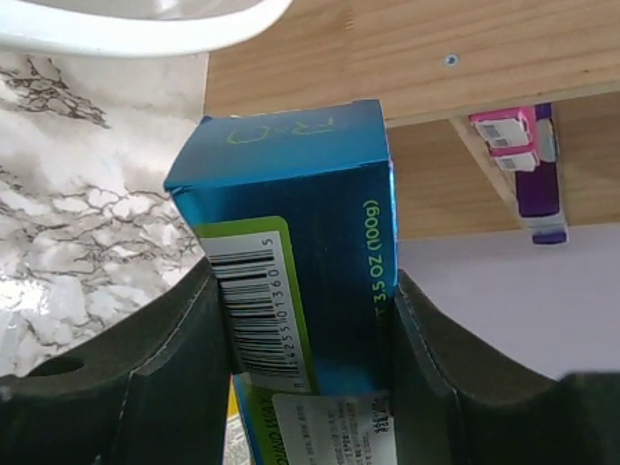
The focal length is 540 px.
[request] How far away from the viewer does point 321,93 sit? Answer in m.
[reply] 0.399 metres
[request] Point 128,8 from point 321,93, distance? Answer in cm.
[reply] 16.4 centimetres
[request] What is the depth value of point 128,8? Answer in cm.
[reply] 26.8 centimetres
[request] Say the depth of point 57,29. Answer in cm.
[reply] 14.4 centimetres
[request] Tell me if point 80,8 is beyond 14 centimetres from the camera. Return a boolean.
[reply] True
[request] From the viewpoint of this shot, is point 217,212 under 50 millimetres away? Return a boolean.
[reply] False
